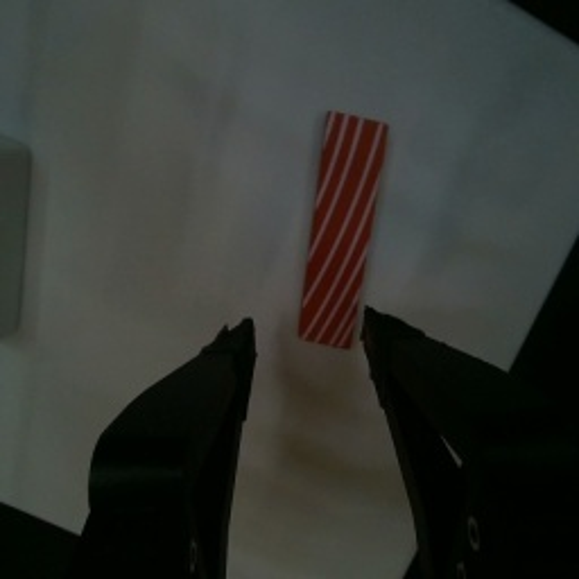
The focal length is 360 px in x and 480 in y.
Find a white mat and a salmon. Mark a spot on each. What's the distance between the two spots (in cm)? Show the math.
White mat: pixel (159, 136), depth: about 15.4 cm
Salmon: pixel (351, 227), depth: about 15.4 cm
Gap in the image plane: about 8.8 cm
Depth gap = 15.4 - 15.4 = 0.0 cm
Straight-line distance = sqrt(gap in the image plane^2 + depth gap^2) = sqrt(8.8^2 + 0.0^2) = 8.8 cm
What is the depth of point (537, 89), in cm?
14.0
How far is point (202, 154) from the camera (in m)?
0.154
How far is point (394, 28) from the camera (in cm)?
13.9
